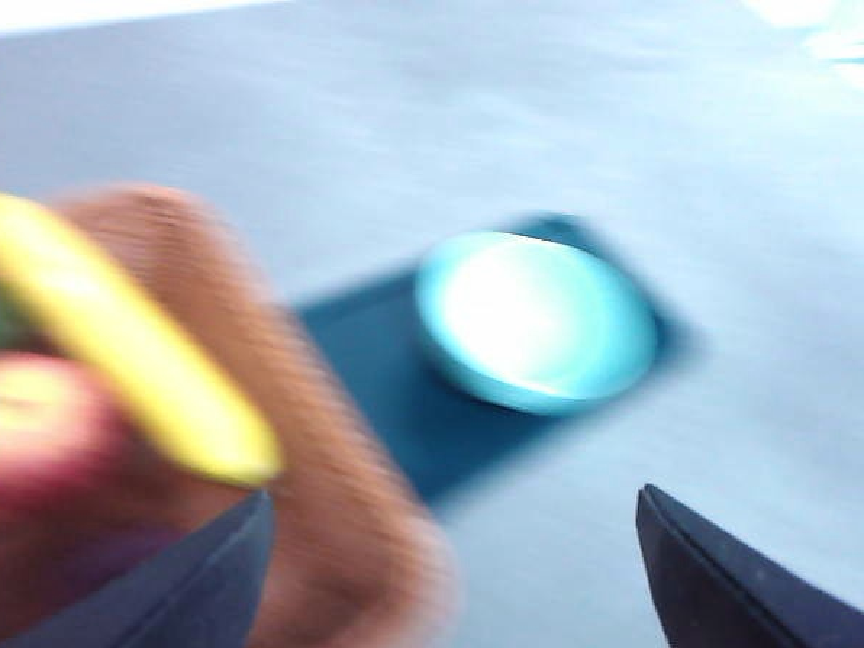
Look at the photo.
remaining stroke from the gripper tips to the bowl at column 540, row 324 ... 30.4 cm
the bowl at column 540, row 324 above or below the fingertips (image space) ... above
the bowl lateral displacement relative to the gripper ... right: 5.3 cm
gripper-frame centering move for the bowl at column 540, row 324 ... right: 5.3 cm / down: 6.4 cm
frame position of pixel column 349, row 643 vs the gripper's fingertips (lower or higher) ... lower
